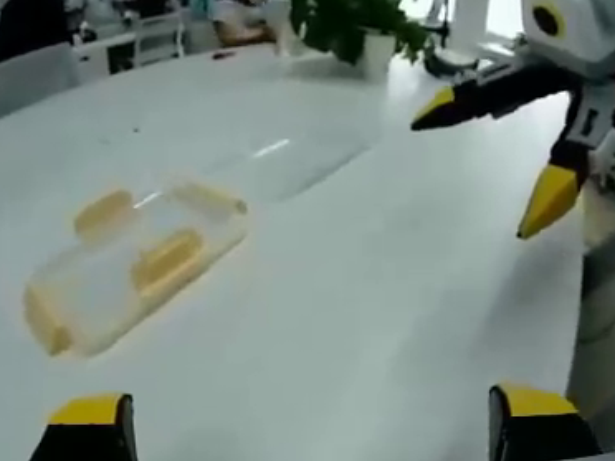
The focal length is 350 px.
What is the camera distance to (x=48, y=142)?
463 mm

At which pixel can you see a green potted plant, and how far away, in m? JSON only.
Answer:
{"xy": [349, 14], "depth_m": 0.672}

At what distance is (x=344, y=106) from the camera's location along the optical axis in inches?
23.20

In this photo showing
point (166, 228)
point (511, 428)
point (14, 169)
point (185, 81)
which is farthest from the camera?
point (185, 81)

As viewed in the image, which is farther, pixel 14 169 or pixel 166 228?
pixel 14 169

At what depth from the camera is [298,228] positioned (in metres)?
0.30

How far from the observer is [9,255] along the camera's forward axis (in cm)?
24.7

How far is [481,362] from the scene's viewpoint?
19.3 centimetres

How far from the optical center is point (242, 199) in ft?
1.09

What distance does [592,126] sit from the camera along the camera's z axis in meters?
0.17

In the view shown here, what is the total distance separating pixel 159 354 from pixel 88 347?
5.3cm

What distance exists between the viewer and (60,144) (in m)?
0.46

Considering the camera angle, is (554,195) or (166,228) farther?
(166,228)

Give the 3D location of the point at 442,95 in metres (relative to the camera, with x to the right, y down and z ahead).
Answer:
(0.111, -0.112, 0.260)

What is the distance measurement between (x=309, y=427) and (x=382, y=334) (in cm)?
7.7

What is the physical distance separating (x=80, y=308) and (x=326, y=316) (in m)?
0.18

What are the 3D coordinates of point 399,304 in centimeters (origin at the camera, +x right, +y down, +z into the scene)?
(6.3, 5.1, 23.3)

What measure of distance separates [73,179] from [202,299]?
0.28 metres
